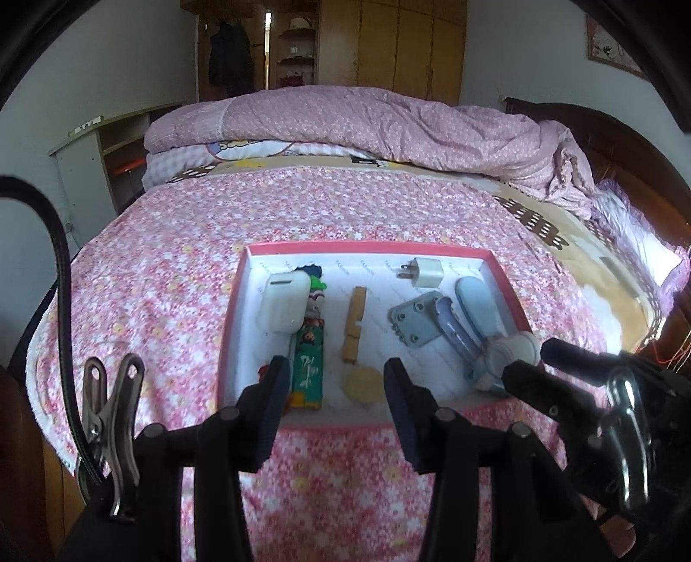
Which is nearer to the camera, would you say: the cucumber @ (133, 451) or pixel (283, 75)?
I can't spot any cucumber.
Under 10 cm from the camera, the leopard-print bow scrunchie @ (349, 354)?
I can't see the leopard-print bow scrunchie here.
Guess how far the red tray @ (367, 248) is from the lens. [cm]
From the lens, the red tray @ (367, 248) is about 26.7 cm away.
